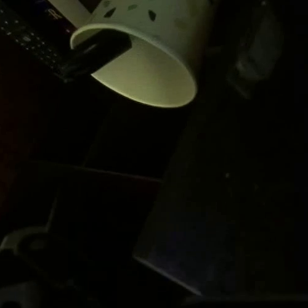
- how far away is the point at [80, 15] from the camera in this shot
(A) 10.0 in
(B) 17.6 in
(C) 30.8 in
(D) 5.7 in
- (B)
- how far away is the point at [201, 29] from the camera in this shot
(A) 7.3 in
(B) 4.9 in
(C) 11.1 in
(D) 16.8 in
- (C)
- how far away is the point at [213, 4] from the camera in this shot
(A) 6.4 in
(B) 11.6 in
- (B)
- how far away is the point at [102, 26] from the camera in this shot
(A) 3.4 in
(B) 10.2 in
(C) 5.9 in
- (B)
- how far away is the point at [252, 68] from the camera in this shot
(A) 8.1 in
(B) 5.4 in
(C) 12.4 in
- (A)
